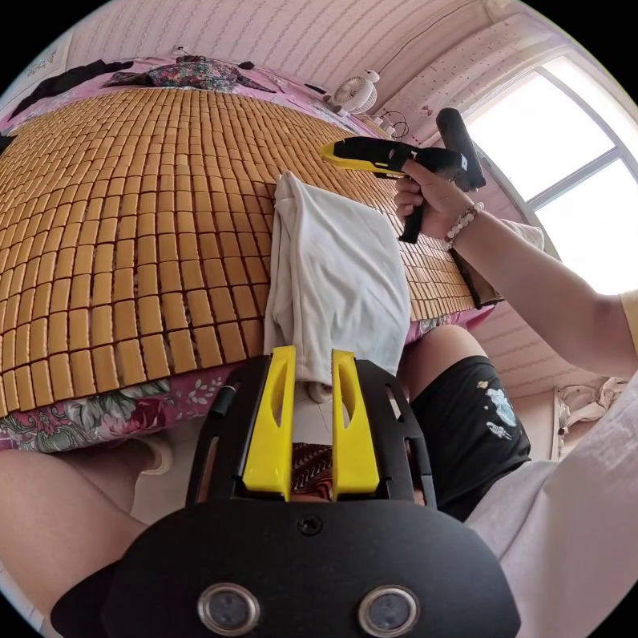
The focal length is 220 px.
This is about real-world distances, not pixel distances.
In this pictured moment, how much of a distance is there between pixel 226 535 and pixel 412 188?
331 mm

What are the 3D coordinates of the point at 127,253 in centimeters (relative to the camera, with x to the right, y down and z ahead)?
(-18.8, -7.1, 17.1)

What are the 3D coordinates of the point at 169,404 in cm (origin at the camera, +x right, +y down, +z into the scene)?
(-13.3, 7.2, 16.3)

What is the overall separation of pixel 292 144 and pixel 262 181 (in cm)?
22.0

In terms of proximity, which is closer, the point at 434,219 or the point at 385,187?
the point at 434,219

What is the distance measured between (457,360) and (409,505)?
346 mm

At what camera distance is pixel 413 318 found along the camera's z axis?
1.199 ft

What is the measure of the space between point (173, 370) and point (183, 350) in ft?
0.062

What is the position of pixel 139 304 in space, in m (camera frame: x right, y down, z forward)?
(-0.158, -0.017, 0.162)

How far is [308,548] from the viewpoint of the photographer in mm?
34

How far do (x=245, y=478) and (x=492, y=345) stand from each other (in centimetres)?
173.4

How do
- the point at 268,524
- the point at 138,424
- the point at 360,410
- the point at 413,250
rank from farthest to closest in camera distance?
the point at 413,250
the point at 138,424
the point at 360,410
the point at 268,524

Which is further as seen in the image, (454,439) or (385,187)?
(385,187)

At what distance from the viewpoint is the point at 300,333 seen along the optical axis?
0.201 metres

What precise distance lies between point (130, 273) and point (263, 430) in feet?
0.667

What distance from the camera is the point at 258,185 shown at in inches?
11.99

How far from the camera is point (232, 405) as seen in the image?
80 millimetres

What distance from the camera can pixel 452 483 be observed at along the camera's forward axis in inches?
7.31

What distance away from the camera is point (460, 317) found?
1.799ft

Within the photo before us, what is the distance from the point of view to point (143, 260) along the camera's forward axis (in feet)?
0.585

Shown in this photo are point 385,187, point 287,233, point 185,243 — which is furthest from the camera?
point 385,187

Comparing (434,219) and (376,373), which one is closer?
(376,373)

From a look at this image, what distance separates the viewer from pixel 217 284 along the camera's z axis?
0.689 feet
